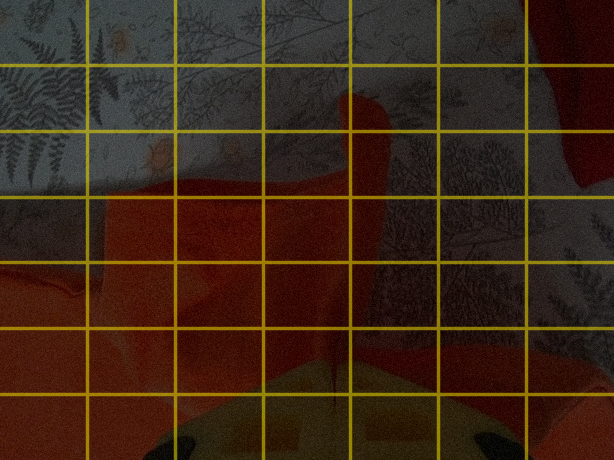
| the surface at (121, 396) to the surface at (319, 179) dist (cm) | 17 |
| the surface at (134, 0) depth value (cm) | 27 |
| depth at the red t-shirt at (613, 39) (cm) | 17 |
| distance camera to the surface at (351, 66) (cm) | 22 |
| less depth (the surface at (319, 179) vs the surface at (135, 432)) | surface at (319, 179) |
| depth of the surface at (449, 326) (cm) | 20 |
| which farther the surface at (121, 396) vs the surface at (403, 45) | surface at (121, 396) |
